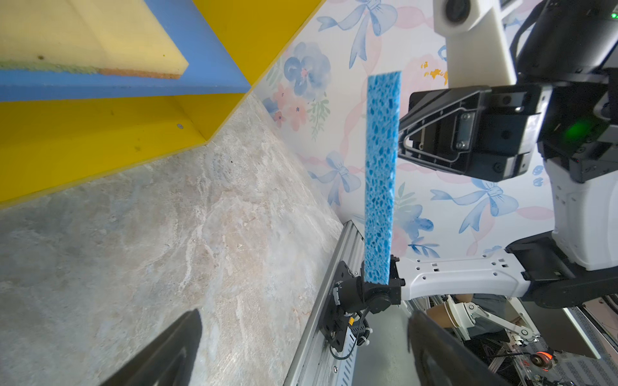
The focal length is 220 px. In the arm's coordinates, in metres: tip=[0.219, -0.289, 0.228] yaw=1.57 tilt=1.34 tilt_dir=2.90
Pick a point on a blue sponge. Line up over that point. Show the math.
Blue sponge: at (383, 85)
Spot straight below the gripper: (135, 379)
Error right in the picture ≈ -0.017 m, ignoring height (the point only appears right of the landing spot because of the viewpoint)
Error up in the picture ≈ 0.081 m
Picture right, in the arm's axes = (cos(yaw), sin(yaw)) = (cos(1.57), sin(1.57)) = (0.001, 1.000)
Picture up, in the arm's axes = (-sin(yaw), cos(yaw)) = (-1.000, 0.001)
Move = error right × picture right + error up × picture up = -0.017 × (0.001, 1.000) + 0.081 × (-1.000, 0.001) = (-0.081, -0.017) m
Goal = tip + move = (0.219, -0.289) + (-0.081, -0.017) = (0.138, -0.306) m
Distance to move = √((-0.081)² + (-0.017)²) = 0.083 m
Lined up before the move (within 0.02 m)? 0.083 ≥ 0.02, so no
